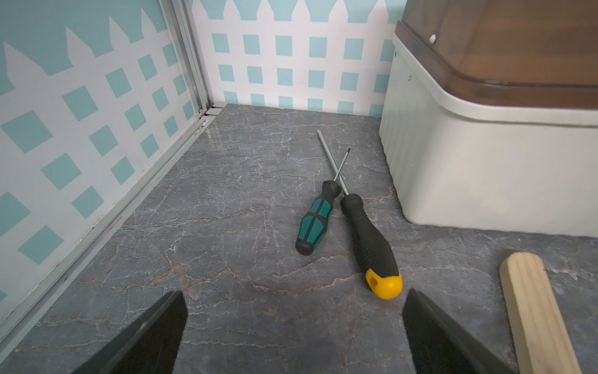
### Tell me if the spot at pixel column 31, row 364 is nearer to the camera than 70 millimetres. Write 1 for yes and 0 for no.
0

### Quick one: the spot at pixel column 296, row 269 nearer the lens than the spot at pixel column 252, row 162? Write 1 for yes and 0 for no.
1

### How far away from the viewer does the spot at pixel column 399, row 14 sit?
Approximately 330 millimetres

